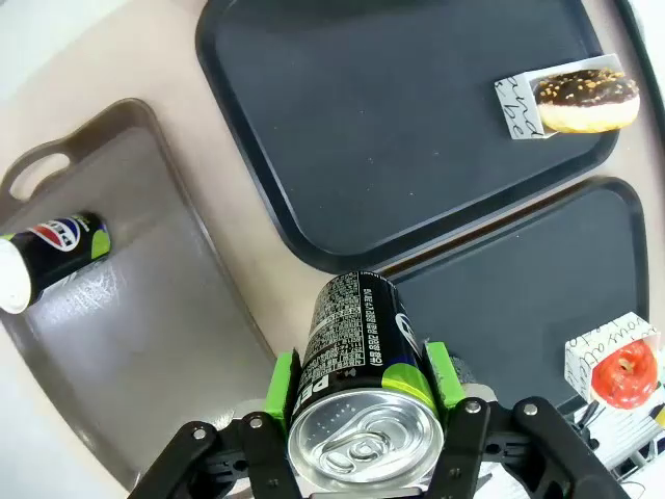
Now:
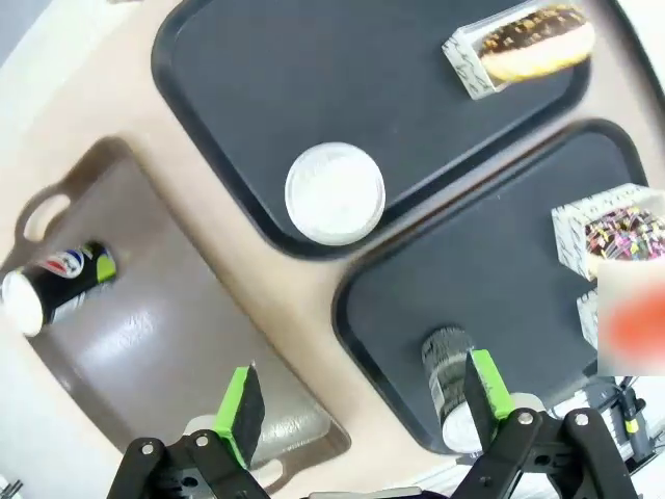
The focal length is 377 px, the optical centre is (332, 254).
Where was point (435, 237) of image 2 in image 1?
[452, 266]
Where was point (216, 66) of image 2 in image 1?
[265, 49]
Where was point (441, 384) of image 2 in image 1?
hidden
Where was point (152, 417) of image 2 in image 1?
[121, 407]
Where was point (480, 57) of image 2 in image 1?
[538, 104]
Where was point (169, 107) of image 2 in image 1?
[205, 82]
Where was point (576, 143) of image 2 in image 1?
[593, 198]
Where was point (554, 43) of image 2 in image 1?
[610, 108]
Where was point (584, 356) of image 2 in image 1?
[562, 394]
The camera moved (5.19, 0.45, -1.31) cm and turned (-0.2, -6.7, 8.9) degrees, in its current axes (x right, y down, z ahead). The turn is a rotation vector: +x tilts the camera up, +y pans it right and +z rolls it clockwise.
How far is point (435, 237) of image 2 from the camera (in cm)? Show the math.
Match in image 1: (452, 266)
Lens distortion: small
Without the rotation = (452, 266) rotated by (0.2, 6.7, -8.9) degrees = (503, 242)
Parallax in x = 503 - 435 = 68 px
Pixels from centre = 503 - 332 = 171 px
Depth = (focal length × move right - pixels from centre × move ahead) / parallax = (377 × 5.19 - 171 × (-1.31)) / 68 = (1956.63 - (-224.01)) / 68 = 2180.64 / 68 = 32.1 cm
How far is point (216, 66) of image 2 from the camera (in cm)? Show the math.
Match in image 1: (265, 49)
Lens distortion: too large to triangulate
Depth by eye ≈ 28.1 cm
